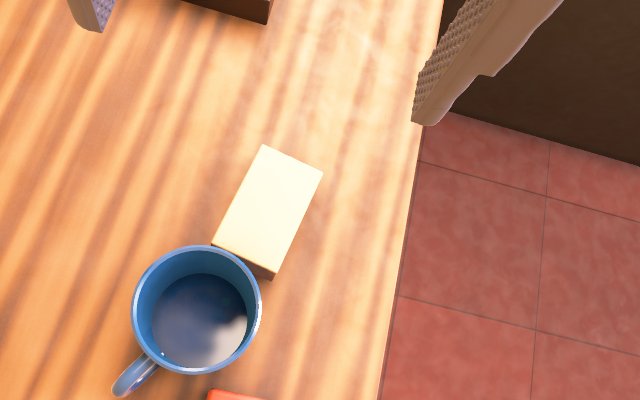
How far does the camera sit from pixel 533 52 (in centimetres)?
122.8

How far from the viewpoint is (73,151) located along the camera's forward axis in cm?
49.6

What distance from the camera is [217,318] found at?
1.533 ft

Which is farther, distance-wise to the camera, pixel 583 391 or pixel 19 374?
pixel 583 391

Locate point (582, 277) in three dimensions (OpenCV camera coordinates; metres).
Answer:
(0.679, 0.201, 1.440)

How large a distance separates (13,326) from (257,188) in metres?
0.22

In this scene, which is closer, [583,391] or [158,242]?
[158,242]

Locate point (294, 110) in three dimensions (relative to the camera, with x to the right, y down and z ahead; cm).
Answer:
(-2.5, -8.8, 54.7)

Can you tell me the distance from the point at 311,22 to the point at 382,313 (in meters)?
0.31

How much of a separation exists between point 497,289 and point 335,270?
99.5 centimetres

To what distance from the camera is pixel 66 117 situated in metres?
0.50

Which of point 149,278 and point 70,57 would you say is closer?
point 149,278

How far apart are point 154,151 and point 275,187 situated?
12.3cm

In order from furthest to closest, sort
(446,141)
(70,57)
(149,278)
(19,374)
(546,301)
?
1. (446,141)
2. (546,301)
3. (70,57)
4. (19,374)
5. (149,278)

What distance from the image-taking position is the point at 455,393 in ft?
4.23

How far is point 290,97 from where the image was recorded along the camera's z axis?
0.55 meters

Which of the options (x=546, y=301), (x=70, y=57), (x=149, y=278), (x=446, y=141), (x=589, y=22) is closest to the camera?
(x=149, y=278)

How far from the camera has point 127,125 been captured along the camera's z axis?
0.51 meters

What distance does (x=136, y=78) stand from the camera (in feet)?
1.73

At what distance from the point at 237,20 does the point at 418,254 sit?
932mm

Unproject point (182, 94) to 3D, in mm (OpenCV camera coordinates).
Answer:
(-131, -101, 531)

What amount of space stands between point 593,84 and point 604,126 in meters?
0.19

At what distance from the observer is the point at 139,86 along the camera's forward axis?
526 mm
